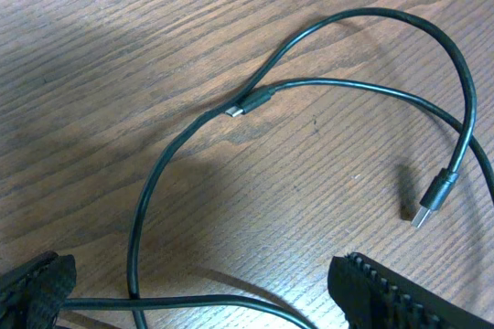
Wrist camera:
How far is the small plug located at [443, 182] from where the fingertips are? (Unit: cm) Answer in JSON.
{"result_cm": 14.8}
